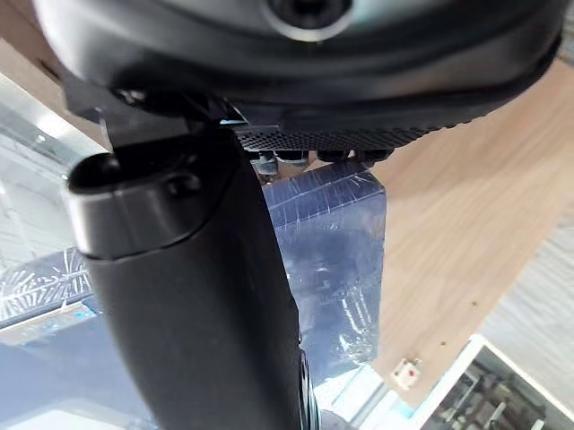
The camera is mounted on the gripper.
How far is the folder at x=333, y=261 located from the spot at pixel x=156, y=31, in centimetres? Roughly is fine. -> About 12 centimetres.
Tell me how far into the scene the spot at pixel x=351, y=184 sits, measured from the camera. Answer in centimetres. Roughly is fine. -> About 12 centimetres.
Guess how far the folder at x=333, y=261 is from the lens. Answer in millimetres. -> About 139 millimetres.
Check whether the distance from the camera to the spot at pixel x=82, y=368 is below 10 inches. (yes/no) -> Yes.
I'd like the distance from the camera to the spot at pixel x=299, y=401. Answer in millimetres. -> About 83 millimetres.
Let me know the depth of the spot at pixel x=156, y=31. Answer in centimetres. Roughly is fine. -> About 4 centimetres.
